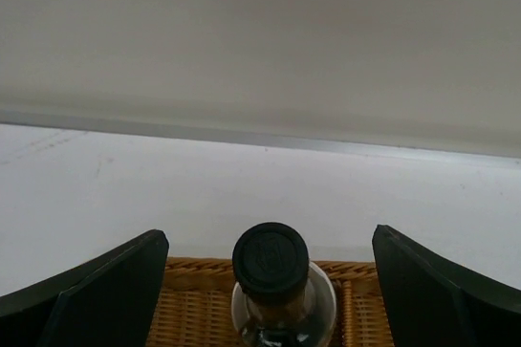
How big is the sideways gap from the hand to the bottle at x=283, y=299, and which way?
Answer: Right: 0.6 cm
